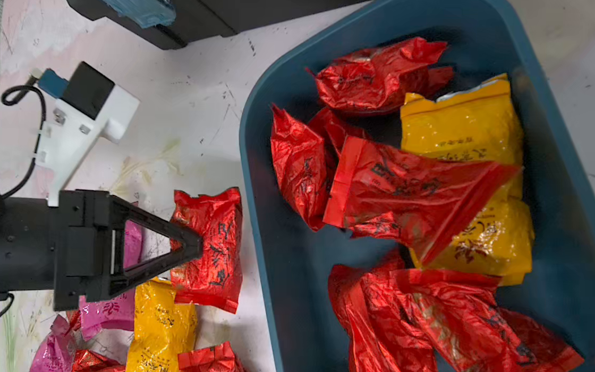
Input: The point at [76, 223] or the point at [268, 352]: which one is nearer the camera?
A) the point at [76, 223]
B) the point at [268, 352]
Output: A)
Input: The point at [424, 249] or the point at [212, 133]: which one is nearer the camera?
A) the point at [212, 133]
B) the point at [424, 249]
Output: B)
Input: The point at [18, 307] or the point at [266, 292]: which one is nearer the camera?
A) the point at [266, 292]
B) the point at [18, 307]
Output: A)
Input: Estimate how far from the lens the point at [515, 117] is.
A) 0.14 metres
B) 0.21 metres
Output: B)
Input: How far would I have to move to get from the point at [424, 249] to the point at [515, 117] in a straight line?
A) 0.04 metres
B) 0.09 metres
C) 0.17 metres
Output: B)
